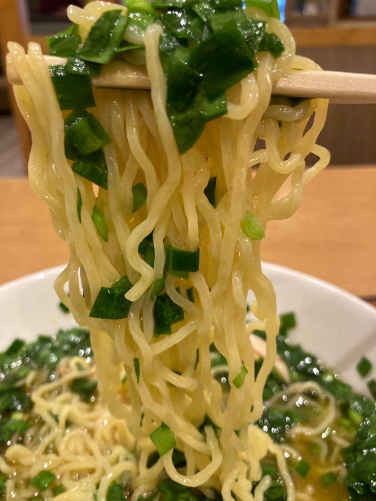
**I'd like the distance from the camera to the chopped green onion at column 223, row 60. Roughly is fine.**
roughly 17 centimeters

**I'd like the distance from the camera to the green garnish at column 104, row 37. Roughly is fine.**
roughly 17 centimeters

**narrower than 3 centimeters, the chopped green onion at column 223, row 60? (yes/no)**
yes

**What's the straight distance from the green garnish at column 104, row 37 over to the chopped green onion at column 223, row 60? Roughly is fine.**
roughly 3 centimeters

